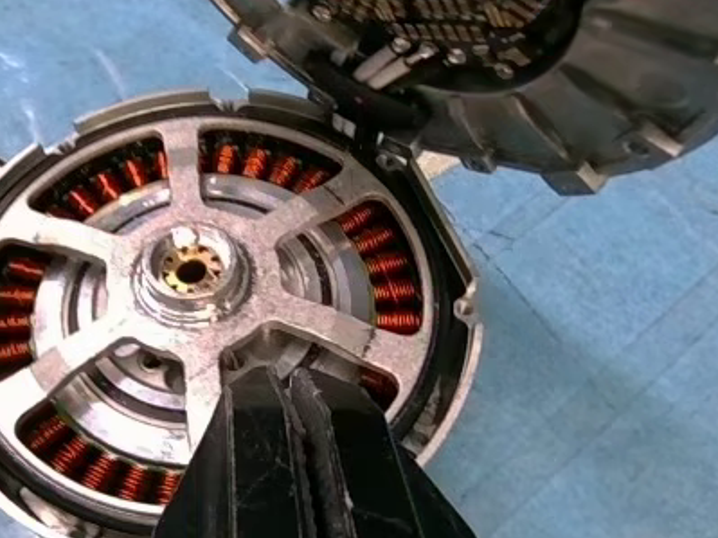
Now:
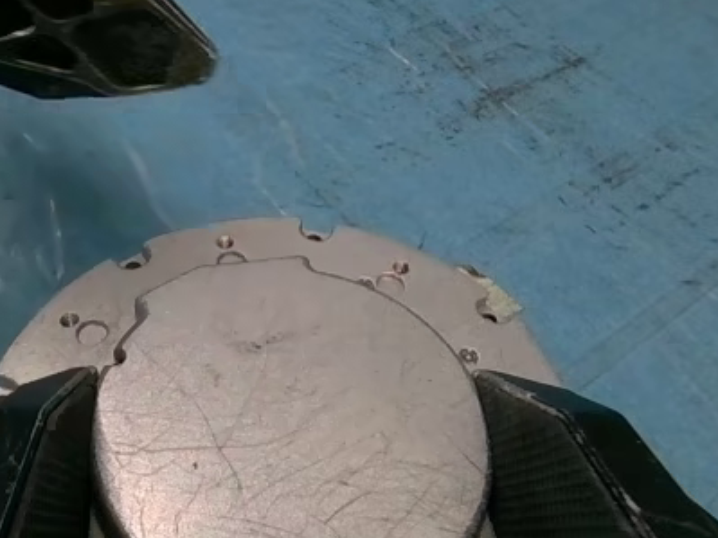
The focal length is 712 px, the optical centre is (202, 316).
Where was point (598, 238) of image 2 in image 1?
hidden
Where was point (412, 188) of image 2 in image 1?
hidden
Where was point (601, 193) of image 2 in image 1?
hidden
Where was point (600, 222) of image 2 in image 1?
hidden
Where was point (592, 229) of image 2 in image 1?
hidden
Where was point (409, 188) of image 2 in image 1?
hidden
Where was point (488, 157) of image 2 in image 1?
hidden
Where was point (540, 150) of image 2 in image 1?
out of view
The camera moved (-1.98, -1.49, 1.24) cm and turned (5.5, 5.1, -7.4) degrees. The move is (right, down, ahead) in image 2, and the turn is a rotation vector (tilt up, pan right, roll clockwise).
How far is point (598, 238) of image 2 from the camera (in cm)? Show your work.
Match in image 1: hidden, so can't triangulate
Depth ≈ 18.7 cm
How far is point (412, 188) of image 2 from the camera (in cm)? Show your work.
Match in image 1: hidden, so can't triangulate
Depth ≈ 19.5 cm
